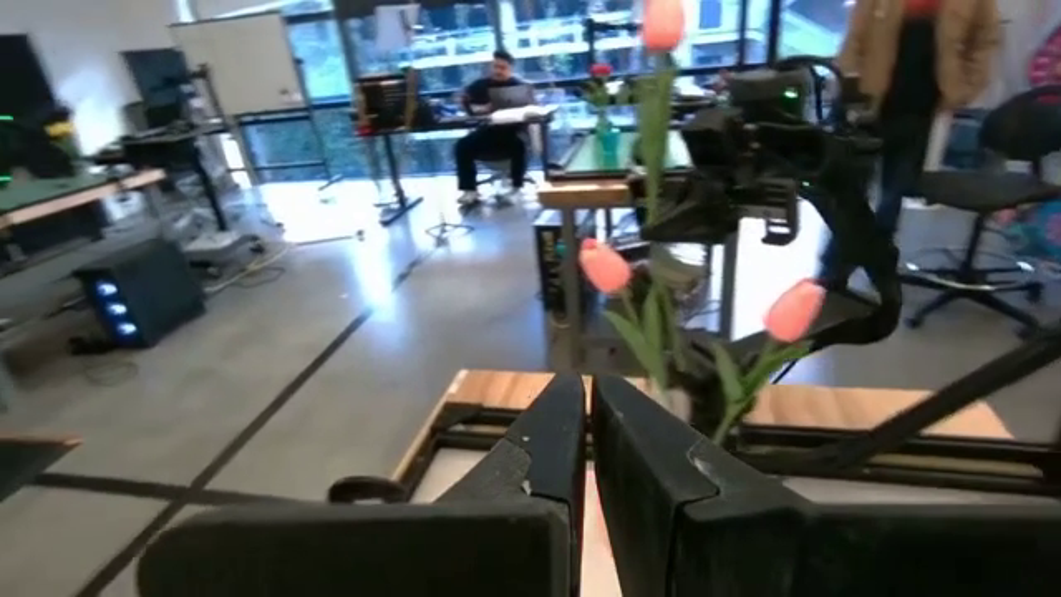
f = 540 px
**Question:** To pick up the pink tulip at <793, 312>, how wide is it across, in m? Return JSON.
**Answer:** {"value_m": 0.028}

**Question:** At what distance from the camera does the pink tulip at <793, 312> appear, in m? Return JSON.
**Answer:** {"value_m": 0.368}

